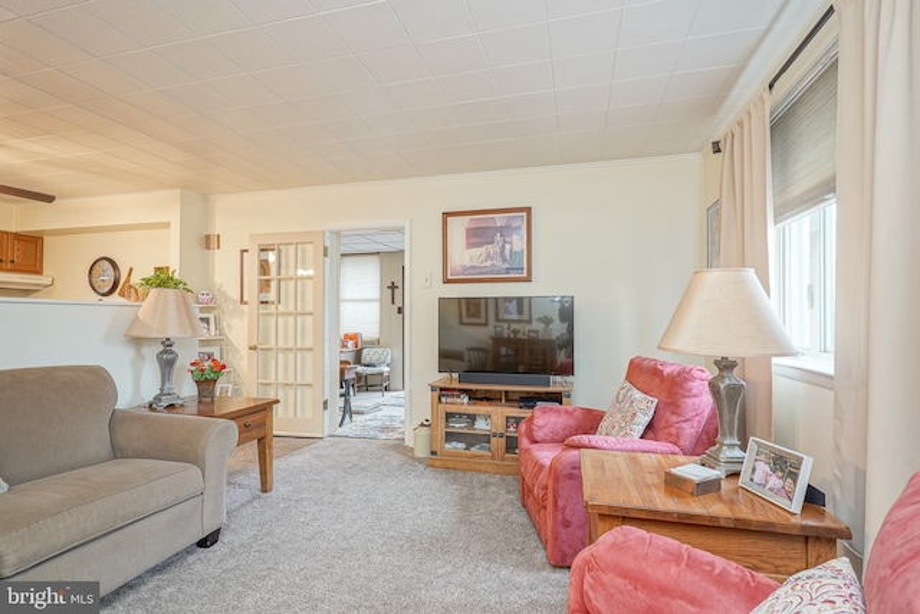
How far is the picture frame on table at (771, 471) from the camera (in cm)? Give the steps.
Endpoints: (743, 462), (808, 486)
Real span ≈ 22.4 cm
Span in pixels = √((808 − 743)² + (486 − 462)²) = 69 px
Focal length ≈ 460 px
Distance from the camera = focal length × real span ÷ span in pixels = 460 × 22.4 ÷ 69 = 149.3 cm
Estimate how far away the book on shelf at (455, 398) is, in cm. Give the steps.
Endpoints: (438, 396), (469, 398)
Real span ≈ 25.0 cm
Span in pixels = √((469 − 438)² + (398 − 396)²) = 31 px
Distance from the camera = focal length × real span ÷ span in pixels = 460 × 25.0 ÷ 31 = 371.0 cm
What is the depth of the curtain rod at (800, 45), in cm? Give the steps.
Endpoints: (833, 7), (768, 88)
Real span ≈ 45.1 cm
Span in pixels = √((833 − 768)² + (88 − 7)²) = 104 px
Distance from the camera = focal length × real span ÷ span in pixels = 460 × 45.1 ÷ 104 = 199.5 cm
